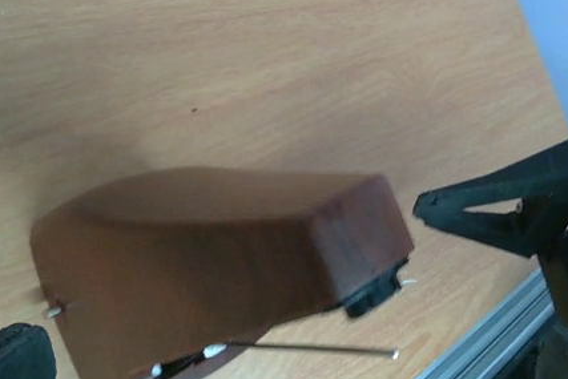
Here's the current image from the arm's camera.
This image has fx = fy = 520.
Side offset from my fingertips to the wood-grain metronome? Reply in plain English.
Answer:
42 mm to the left or so.
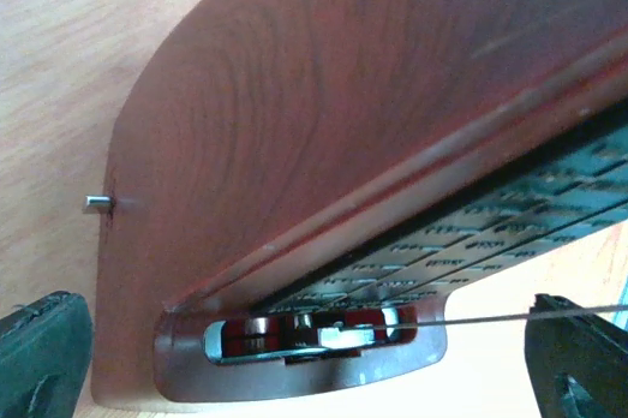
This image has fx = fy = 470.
Side offset from my fingertips to the metal pin at pixel (x=96, y=205)? Reply in plain English.
Answer:
64 mm to the left or so.
